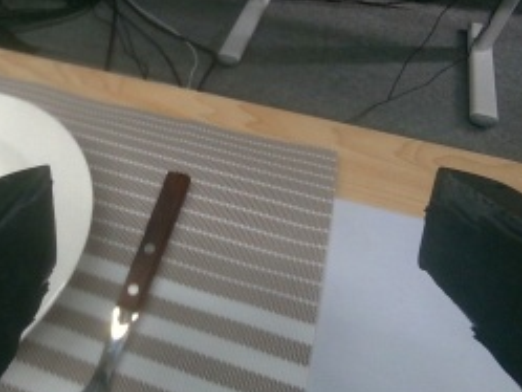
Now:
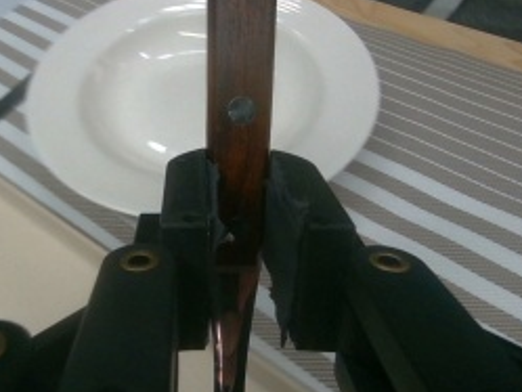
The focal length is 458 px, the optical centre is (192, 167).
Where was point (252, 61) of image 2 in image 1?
moved
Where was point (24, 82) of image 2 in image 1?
out of view
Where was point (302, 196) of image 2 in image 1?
on the gripper
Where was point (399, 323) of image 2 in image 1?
on the gripper
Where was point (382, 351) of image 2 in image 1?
on the gripper
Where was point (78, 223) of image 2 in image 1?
out of view
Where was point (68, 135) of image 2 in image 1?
out of view
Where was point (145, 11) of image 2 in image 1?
out of view
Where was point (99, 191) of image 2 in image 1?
out of view
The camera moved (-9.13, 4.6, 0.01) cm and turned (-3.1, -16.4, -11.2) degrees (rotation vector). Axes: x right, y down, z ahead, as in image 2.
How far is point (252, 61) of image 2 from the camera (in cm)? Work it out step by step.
Match in image 1: it moved, so can't triangulate
Depth by eye ≈ 8.4 cm
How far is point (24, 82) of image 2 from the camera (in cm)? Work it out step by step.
Match in image 1: out of view, so can't triangulate
Depth by eye ≈ 34.0 cm
